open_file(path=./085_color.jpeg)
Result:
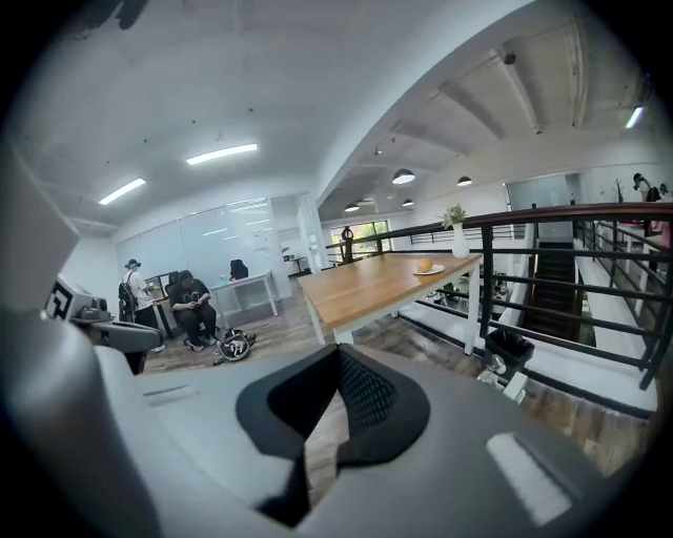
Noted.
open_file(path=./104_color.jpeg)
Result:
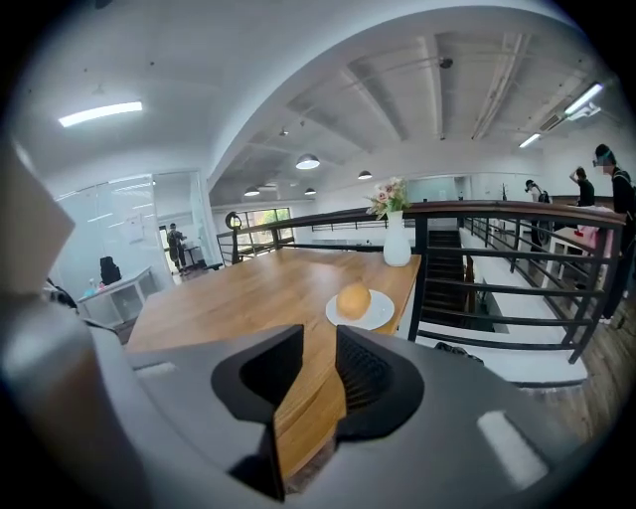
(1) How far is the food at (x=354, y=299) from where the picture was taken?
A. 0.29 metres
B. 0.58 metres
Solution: A
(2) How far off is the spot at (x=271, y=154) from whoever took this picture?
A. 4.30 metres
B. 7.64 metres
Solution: A
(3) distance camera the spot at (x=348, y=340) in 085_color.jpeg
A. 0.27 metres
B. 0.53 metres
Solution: B
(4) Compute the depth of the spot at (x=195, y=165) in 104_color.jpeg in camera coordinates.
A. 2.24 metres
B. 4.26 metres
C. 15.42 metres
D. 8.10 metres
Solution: A
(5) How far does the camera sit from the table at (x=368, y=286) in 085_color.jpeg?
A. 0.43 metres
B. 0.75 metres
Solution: B
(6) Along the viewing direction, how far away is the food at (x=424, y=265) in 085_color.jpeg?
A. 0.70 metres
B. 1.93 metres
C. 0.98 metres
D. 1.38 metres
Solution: A
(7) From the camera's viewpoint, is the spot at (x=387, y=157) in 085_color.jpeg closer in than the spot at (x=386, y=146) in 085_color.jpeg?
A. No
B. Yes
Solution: A
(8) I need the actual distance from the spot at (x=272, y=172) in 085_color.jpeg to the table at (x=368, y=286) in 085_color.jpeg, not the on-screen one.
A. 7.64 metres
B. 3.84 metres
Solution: B
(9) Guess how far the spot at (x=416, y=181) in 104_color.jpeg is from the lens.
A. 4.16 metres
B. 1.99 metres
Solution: A
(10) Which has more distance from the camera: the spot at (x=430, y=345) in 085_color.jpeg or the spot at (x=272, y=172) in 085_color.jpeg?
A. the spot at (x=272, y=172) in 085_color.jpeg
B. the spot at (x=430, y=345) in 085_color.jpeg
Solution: A
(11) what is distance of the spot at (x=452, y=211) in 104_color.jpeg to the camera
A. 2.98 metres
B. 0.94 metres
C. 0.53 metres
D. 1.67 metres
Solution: C
